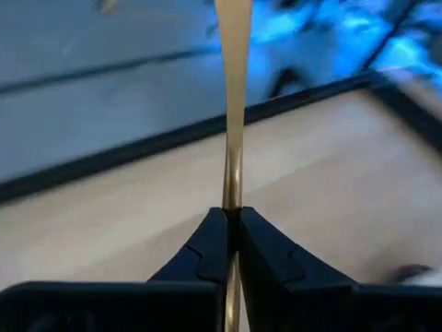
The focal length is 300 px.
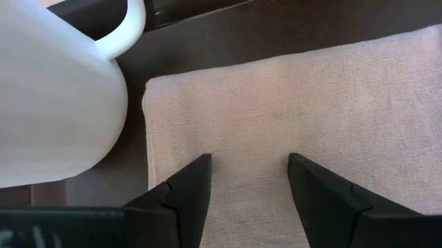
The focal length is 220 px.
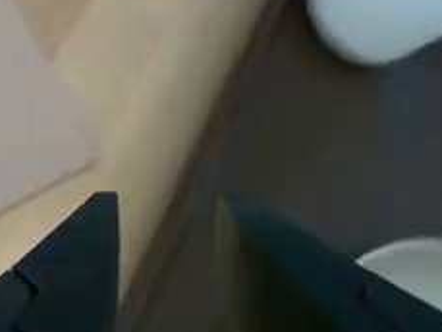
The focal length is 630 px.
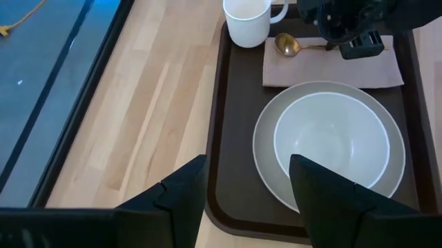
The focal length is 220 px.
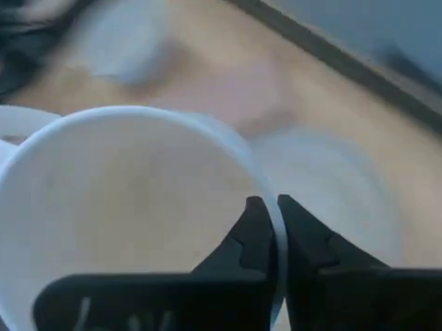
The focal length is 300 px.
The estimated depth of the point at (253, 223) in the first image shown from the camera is 8.8 centimeters.
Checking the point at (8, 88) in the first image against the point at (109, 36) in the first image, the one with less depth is the point at (8, 88) in the first image.
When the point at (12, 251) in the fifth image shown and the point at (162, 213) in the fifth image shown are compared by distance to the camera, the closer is the point at (12, 251) in the fifth image shown.
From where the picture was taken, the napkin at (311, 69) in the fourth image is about 42.6 centimeters away.
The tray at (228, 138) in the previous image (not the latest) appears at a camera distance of 41.8 centimeters.
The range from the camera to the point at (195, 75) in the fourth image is 47.7 centimeters.
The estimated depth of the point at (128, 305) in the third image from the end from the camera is 30.7 centimeters.
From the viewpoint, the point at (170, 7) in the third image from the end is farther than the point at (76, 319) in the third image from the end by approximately 31.8 centimeters.
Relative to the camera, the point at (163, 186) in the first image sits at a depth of 36.0 centimeters.
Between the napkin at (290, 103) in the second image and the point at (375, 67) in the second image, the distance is 4.2 centimeters.
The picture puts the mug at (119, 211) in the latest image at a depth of 13.4 centimeters.
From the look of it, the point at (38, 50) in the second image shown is 7.5 centimeters from the camera.
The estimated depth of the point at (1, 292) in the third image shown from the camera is 6.7 centimeters.
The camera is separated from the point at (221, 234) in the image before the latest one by 37.1 centimeters.
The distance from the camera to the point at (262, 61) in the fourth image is 45.7 centimeters.
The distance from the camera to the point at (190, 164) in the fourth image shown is 9.1 centimeters.
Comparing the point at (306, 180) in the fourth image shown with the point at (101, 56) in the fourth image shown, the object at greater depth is the point at (101, 56) in the fourth image shown.
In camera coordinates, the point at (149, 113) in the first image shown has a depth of 161.1 centimeters.
